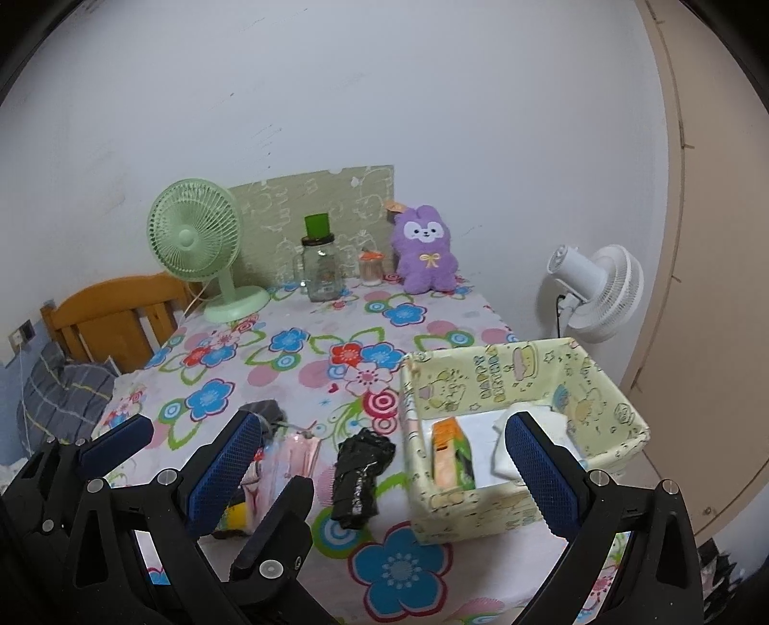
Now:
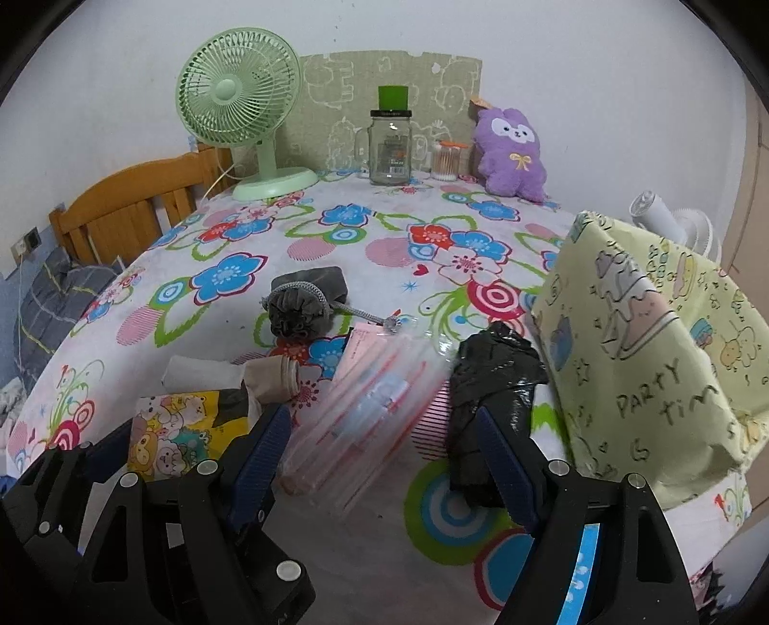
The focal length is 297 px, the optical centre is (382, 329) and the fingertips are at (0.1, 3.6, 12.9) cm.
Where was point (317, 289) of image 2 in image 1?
[262, 417]
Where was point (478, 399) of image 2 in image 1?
[342, 474]
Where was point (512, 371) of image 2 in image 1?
[359, 459]
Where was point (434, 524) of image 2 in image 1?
[326, 538]
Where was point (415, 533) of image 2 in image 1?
[317, 543]
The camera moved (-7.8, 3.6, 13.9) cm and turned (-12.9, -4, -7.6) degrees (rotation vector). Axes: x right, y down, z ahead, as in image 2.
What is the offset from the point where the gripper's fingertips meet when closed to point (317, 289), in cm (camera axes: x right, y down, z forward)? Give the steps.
In image 1: (262, 417)
Lens distortion: too large to triangulate
Depth ≈ 18.6 cm
Right of the camera = (x − centre x) × depth / focal length = (317 − 382) × 18.6 / 297 = -4.1 cm
Down from the camera = (y − centre y) × depth / focal length = (289 − 329) × 18.6 / 297 = -2.5 cm
From the fingertips = (right, down, depth) − fingertips = (-4.1, -2.5, 18.6) − (0.1, 3.6, 12.9) = (-4.2, -6.1, 5.7) cm
Would the fingertips close on that exact spot? no
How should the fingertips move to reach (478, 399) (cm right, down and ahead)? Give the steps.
In image 1: (342, 474)
Lens distortion: too large to triangulate
Depth ≈ 13.6 cm
Right of the camera ≈ 4.7 cm
Down from the camera ≈ 3.4 cm
From the fingertips = (right, down, depth) − fingertips = (4.7, 3.4, 13.6) − (0.1, 3.6, 12.9) = (4.6, -0.2, 0.7) cm
Would the fingertips close on that exact spot? maybe
